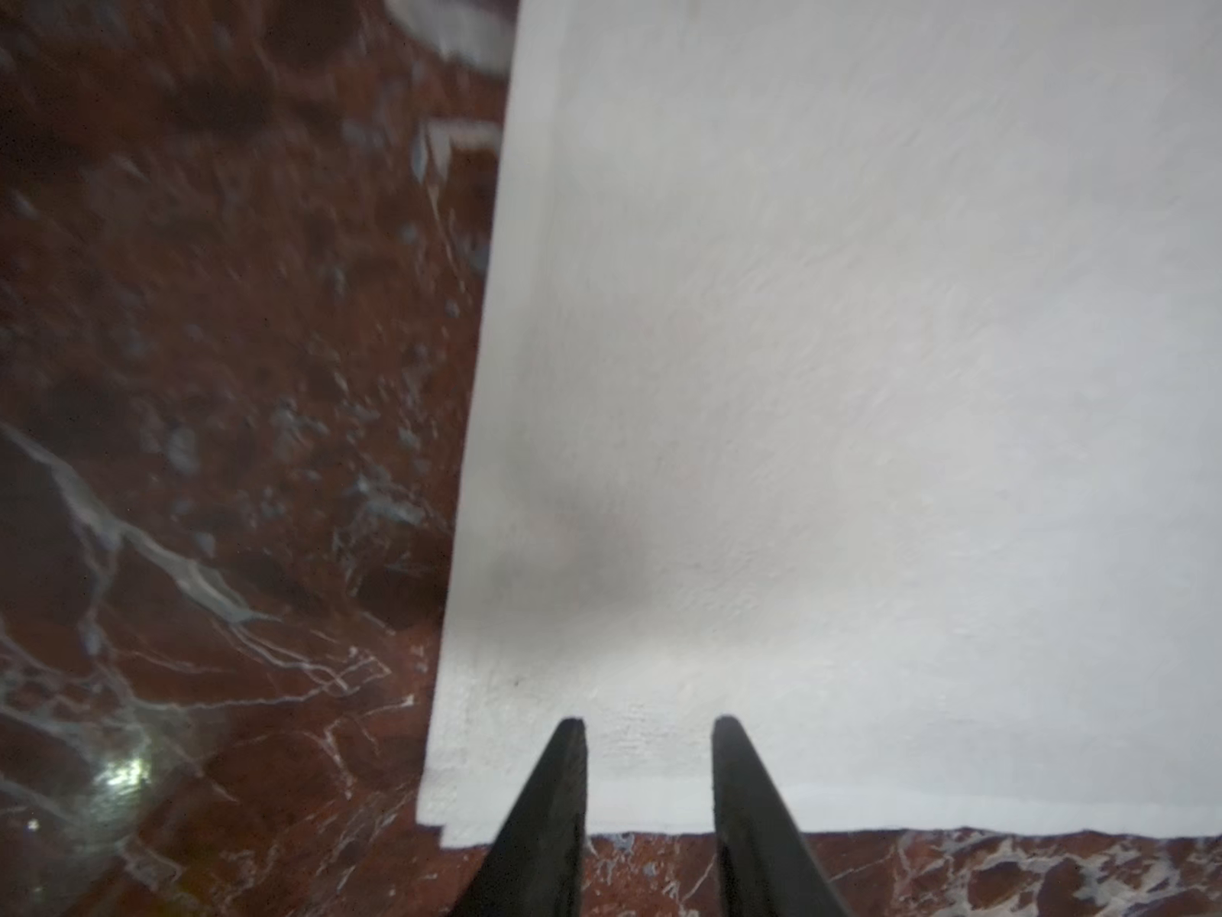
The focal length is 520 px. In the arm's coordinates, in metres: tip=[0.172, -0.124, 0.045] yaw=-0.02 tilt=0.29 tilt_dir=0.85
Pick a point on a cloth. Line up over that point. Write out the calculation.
Cloth: at (924, 460)
Going straight down, the gripper lands at: (615, 630)
Offset right in the picture ≈ 0.079 m
Offset up in the picture ≈ 0.040 m
Picture right, in the arm's axes = (cos(yaw), sin(yaw)) = (cos(-0.02), sin(-0.02)) = (1.000, -0.020)
Picture up, in the arm's axes = (-sin(yaw), cos(yaw)) = (0.020, 1.000)
Move = offset right × picture right + offset up × picture up = 0.079 × (1.000, -0.020) + 0.040 × (0.020, 1.000) = (0.080, 0.038) m
New position = tip + move = (0.172, -0.124) + (0.080, 0.038) = (0.252, -0.086) m
Distance to move = √(0.080² + 0.038²) = 0.089 m
Lined up already (within 0.02 m)? 0.089 ≥ 0.02, so no
